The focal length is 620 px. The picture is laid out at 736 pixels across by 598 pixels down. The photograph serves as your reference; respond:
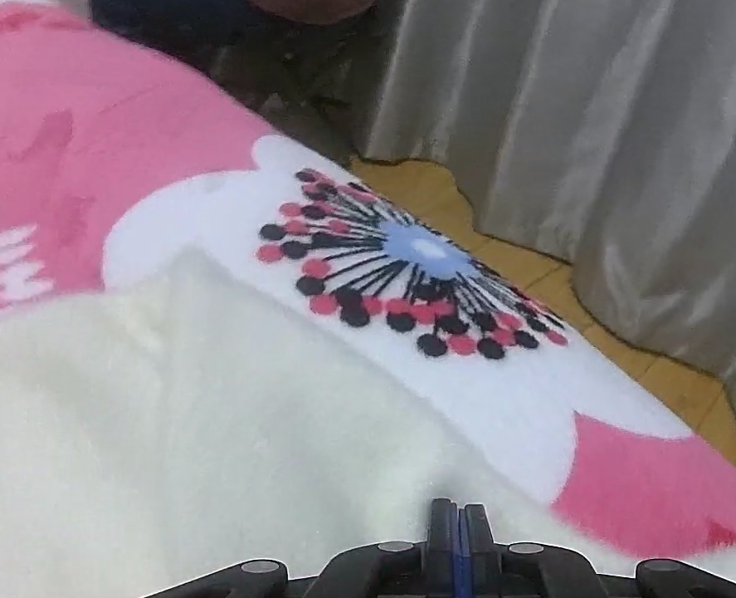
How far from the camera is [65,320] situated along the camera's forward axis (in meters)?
0.185

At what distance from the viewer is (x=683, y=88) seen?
34.23 inches

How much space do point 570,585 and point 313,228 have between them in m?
0.181

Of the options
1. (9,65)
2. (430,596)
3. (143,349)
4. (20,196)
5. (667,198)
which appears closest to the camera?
(430,596)

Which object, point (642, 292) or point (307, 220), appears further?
point (642, 292)

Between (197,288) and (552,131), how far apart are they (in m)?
1.008

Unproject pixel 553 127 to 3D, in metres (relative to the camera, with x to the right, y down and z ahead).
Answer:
(0.323, -0.315, 1.076)

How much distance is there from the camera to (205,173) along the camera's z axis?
0.854 feet

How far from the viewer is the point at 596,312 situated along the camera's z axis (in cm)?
111.1

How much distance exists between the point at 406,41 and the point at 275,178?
1.070 m

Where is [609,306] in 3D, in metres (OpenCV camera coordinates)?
(0.432, 0.009, 1.081)

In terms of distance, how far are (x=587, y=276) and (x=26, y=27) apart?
100.7 cm

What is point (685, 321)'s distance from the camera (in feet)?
3.292

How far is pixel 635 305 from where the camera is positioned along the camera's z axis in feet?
3.432

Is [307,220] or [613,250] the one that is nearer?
[307,220]

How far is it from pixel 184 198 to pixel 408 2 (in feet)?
3.517

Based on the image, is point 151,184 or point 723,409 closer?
point 151,184

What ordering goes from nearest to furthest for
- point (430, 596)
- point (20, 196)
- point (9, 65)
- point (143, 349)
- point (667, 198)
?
point (430, 596) < point (143, 349) < point (20, 196) < point (9, 65) < point (667, 198)

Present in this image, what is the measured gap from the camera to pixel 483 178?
4.147 feet

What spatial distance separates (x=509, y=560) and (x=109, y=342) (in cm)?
13.4

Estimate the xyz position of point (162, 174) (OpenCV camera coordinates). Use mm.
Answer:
(-89, -55, 260)

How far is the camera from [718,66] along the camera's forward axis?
808 millimetres

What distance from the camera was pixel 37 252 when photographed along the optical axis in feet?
0.719
